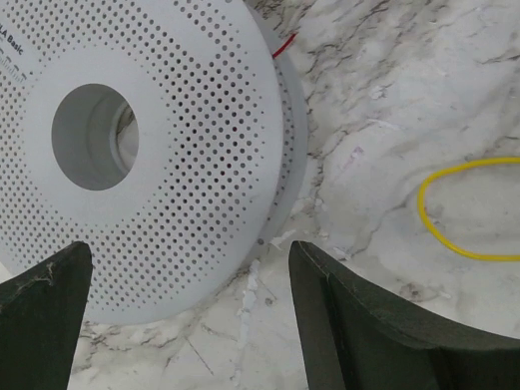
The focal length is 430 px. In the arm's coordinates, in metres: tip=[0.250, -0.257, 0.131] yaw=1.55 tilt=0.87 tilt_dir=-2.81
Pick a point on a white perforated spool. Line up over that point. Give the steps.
White perforated spool: pixel (131, 22)
Spot straight below the gripper: (239, 229)
Gap right in the picture ~ -0.053 m
Gap up in the picture ~ 0.097 m
Picture right, in the arm's axes = (cos(yaw), sin(yaw)) = (cos(1.55), sin(1.55)) = (0.021, 1.000)
Picture up, in the arm's axes = (-sin(yaw), cos(yaw)) = (-1.000, 0.021)
Move = gap right * picture right + gap up * picture up = -0.053 * (0.021, 1.000) + 0.097 * (-1.000, 0.021) = (-0.098, -0.051) m
New position = tip + move = (0.250, -0.257) + (-0.098, -0.051) = (0.152, -0.308) m
Length of the move = sqrt((-0.098)**2 + (-0.051)**2) = 0.110 m
Lined up before moving (within 0.02 m)? 0.110 >= 0.02, so no
